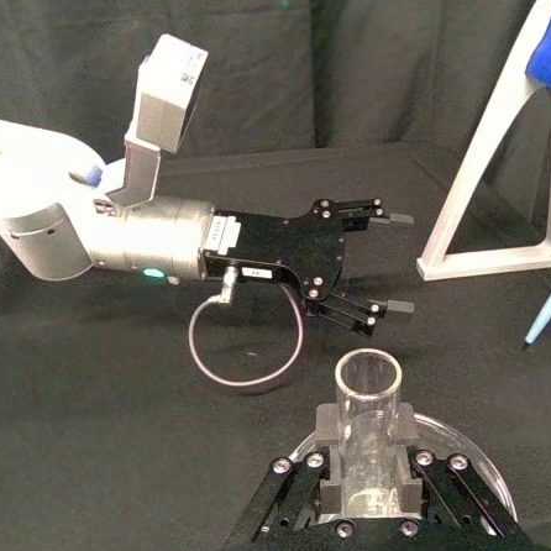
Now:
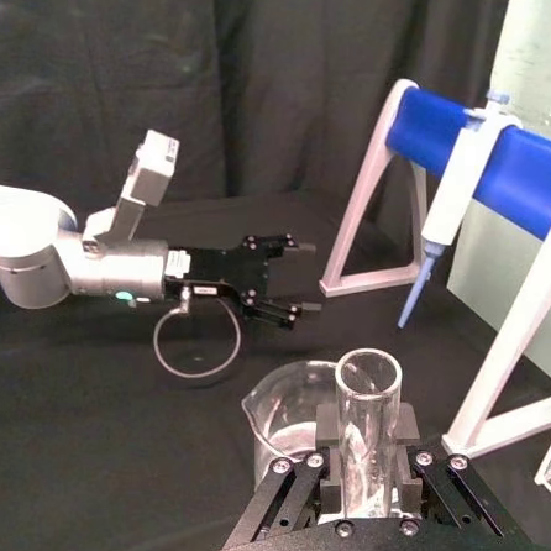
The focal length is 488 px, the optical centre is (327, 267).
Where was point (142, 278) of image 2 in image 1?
[174, 253]
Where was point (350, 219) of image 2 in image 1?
[464, 178]
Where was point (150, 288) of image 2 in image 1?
[183, 266]
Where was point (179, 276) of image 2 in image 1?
[223, 251]
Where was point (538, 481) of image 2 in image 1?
out of view
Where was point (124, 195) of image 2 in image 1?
[129, 137]
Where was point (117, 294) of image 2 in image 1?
[145, 271]
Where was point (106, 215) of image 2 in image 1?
[120, 165]
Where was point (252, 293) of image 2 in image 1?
[318, 282]
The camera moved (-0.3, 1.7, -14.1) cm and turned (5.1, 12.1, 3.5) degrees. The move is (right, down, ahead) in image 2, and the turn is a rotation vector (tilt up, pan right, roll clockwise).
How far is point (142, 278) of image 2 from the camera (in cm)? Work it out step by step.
Same point in image 1: (174, 253)
Lens distortion: small
Corrected for the turn = (174, 253) rotated by (-5.1, -12.1, -3.5) degrees = (51, 311)
Disparity in x = 51 - 142 = -91 px
Pixels from centre = 51 - 327 = -276 px
Depth = (focal length * move right - pixels from centre * move ahead) / disparity = (488 * (-0.3) - (-276) * (-14.1)) / (-91) = (-146.4 - 3891.6) / (-91) = -4038 / (-91) = 44.4 cm
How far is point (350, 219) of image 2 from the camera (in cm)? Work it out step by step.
Same point in image 1: (464, 178)
Lens distortion: small
Corrected for the turn = (464, 178) rotated by (-5.1, -12.1, -3.5) degrees = (352, 220)
Disparity in x = 352 - 350 = 2 px, too small to triangulate
Depth by eye ~ 60.9 cm
